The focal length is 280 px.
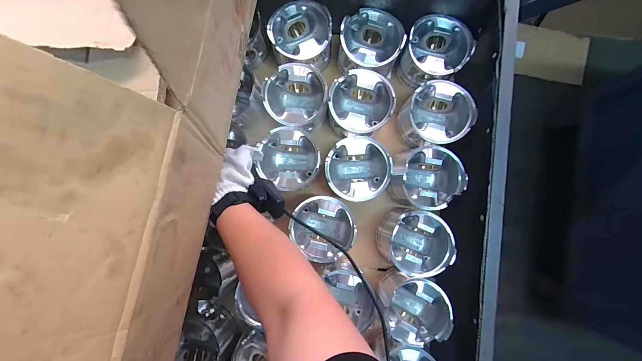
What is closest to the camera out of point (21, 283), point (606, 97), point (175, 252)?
point (21, 283)

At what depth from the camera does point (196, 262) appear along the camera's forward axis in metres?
0.375

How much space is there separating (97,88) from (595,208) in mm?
1136

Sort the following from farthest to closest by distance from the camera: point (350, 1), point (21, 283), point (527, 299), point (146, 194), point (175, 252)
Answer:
point (527, 299)
point (350, 1)
point (175, 252)
point (146, 194)
point (21, 283)

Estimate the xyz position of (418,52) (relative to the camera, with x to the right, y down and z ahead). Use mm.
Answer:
(191, -252, 556)

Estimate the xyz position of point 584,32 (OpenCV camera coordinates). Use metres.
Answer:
(0.929, -0.522, 0.999)

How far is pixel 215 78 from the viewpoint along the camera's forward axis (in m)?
0.276

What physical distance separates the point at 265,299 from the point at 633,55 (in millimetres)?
1203

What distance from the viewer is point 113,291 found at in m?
0.182

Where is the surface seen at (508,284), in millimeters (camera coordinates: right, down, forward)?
(892, 496, 1349)

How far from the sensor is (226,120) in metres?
0.378

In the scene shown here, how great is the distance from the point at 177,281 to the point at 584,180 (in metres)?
1.129

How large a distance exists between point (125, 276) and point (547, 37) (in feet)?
4.624

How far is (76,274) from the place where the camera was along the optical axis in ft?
0.534

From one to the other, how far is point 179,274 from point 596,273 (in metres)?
1.039

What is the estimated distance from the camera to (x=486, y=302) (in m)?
0.404

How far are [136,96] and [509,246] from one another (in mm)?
1523

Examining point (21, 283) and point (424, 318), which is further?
point (424, 318)

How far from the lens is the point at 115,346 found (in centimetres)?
18.7

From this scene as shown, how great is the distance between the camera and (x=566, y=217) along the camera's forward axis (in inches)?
36.73

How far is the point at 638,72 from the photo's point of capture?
0.762 metres

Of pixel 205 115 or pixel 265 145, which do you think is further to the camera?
pixel 265 145

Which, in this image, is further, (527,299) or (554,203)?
(527,299)
